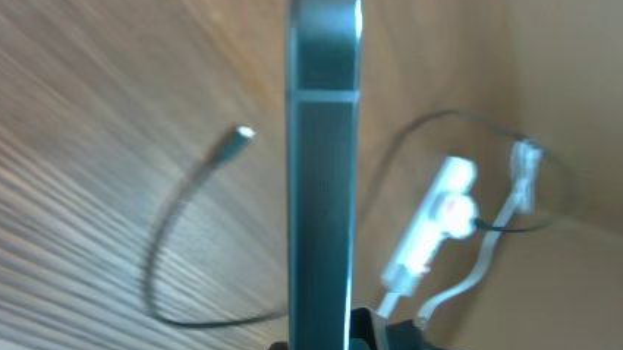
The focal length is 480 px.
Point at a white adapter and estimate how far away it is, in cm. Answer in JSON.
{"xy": [446, 213], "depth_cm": 60.8}
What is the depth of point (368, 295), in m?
0.601
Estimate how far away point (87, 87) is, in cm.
26.1
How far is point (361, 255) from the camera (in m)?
0.553
